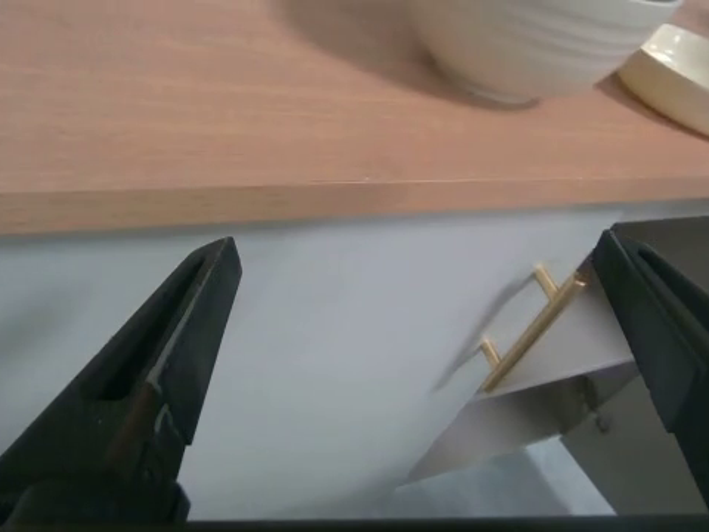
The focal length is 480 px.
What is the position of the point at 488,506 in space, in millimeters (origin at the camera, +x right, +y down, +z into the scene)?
(262, 469, 909)

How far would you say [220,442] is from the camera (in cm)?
39.4

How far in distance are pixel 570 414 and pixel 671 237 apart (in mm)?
394

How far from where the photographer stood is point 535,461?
98.8cm

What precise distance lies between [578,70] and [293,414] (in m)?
0.314

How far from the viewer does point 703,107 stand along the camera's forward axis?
0.970 ft

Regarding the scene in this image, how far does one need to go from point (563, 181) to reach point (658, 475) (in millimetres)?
756

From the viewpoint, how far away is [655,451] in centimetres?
74.9

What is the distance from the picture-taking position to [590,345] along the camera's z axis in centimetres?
68.7

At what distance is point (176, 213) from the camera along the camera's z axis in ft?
0.597

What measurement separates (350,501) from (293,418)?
392 millimetres

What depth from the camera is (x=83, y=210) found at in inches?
6.62

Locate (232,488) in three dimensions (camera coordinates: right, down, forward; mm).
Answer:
(-124, 227, 492)

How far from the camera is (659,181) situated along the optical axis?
26.9 cm

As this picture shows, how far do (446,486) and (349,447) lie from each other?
0.519 metres

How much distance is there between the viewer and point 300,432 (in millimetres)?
428

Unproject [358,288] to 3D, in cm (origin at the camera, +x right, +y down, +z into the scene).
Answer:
(0.3, 1.4, 28.4)
